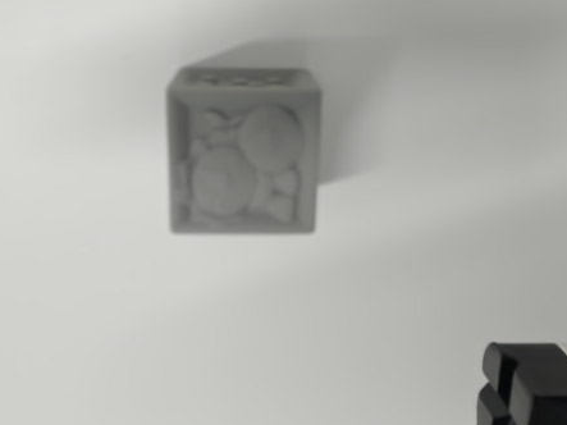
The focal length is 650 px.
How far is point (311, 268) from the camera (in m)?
0.301
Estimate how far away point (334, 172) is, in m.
0.287
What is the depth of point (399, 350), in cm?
31.3
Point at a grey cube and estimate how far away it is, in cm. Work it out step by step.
Position in the image: (243, 126)
Edge pixels: (169, 150), (318, 150)
Apparent size = 318 - 169 = 149 px
Actual size ≈ 5.3 cm
Depth = focal length · actual size / apparent size = 650 · 5.3 / 149 = 23.1 cm
